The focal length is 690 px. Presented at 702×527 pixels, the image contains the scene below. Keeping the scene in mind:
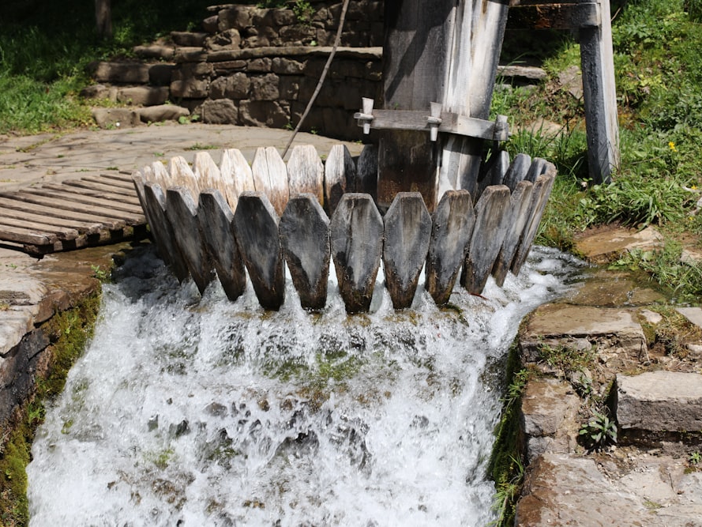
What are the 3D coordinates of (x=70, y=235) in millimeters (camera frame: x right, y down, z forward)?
(-1499, -152, 3753)

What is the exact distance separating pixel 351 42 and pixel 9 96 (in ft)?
13.7

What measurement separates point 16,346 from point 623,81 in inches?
194

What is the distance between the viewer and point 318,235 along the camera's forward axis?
2961mm

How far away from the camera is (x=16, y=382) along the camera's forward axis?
2876mm

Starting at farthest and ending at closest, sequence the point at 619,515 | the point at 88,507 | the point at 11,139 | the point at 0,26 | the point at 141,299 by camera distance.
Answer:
the point at 0,26 > the point at 11,139 > the point at 141,299 > the point at 88,507 > the point at 619,515

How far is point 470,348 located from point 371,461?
26.2 inches

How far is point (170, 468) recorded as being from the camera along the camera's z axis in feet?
9.21

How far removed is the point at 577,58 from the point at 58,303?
16.0 feet

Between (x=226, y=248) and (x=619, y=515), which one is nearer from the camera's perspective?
(x=619, y=515)

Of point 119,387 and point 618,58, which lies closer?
point 119,387

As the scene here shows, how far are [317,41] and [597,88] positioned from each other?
13.0 feet

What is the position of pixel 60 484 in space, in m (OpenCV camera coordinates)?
(-1.16, 0.89, 2.81)

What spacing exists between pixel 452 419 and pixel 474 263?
770 millimetres

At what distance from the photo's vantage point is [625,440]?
2.39 meters

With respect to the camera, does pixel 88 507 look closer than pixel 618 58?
Yes

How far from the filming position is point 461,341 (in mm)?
3051

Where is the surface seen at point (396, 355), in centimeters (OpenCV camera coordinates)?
(20, 40, 298)

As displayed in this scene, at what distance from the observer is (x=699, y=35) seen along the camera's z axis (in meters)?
5.82

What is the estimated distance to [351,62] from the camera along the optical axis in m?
6.90

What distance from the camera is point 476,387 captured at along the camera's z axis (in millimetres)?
2842

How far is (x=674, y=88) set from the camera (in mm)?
5446

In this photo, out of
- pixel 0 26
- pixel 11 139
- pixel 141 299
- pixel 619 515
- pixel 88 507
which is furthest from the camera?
pixel 0 26
